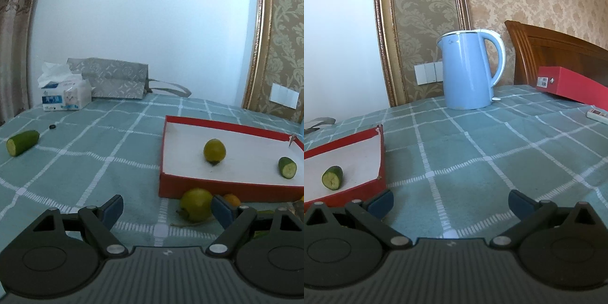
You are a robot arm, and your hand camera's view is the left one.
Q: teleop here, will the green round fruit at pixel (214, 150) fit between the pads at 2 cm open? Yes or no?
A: No.
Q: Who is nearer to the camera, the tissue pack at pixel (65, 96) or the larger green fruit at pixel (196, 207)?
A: The larger green fruit.
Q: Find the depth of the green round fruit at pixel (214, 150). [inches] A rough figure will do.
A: Around 10 in.
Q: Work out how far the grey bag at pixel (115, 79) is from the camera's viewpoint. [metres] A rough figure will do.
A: Around 0.51 m.
